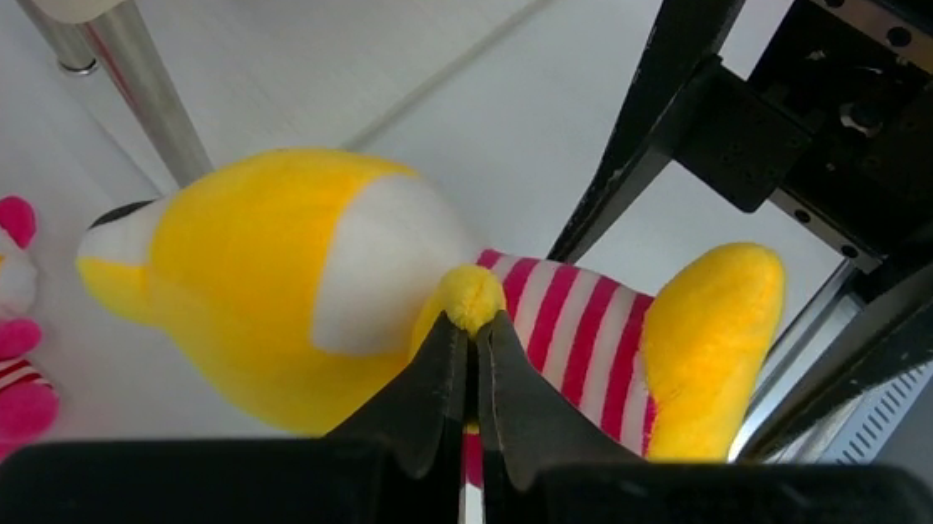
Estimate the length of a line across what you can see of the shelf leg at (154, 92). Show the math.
True span ≈ 2.2 cm
Edge pixels: (130, 105), (173, 83)
Span in the image = sqrt((173 - 130)^2 + (105 - 83)^2) = 48 px
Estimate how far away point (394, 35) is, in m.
0.55
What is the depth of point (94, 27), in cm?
24.5
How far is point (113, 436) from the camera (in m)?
0.48
